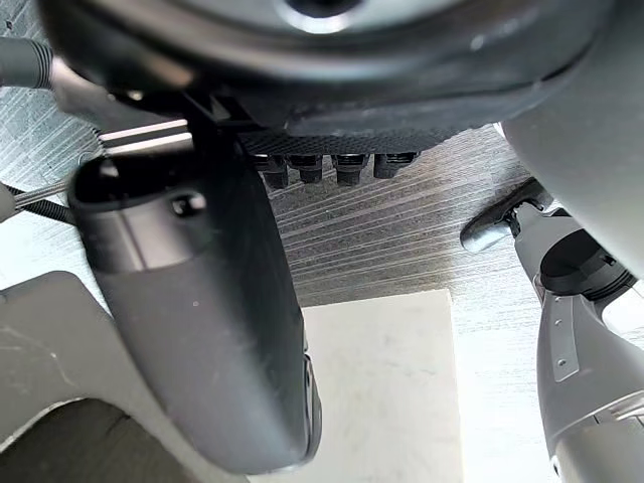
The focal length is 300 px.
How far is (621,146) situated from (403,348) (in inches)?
23.83

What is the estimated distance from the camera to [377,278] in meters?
0.810

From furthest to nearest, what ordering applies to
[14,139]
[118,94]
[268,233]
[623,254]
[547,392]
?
[14,139]
[547,392]
[623,254]
[268,233]
[118,94]

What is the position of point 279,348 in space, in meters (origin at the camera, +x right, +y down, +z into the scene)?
(-0.011, 0.024, 0.070)

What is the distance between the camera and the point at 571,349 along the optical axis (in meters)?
0.304

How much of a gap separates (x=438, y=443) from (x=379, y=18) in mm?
556

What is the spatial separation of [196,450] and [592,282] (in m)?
0.436

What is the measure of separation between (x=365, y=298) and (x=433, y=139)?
773 mm

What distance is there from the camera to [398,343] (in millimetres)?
643

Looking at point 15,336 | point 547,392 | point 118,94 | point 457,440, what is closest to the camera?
point 118,94

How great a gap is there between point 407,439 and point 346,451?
10.2 centimetres

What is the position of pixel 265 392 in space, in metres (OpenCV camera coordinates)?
(-0.014, 0.032, 0.067)

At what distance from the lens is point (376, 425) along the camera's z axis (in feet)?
1.709

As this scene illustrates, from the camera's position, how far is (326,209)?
2.411 ft

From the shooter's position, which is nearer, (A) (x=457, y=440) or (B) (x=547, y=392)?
(B) (x=547, y=392)

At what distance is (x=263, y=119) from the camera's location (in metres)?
0.061

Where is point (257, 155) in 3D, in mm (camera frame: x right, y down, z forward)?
(-19, -24, 80)

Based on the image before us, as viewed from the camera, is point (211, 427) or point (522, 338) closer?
point (211, 427)

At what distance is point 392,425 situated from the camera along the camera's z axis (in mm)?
510

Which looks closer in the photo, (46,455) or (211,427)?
(211,427)

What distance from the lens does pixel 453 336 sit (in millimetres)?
610

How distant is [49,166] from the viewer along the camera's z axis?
0.838 m

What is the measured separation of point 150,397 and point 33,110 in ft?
3.180
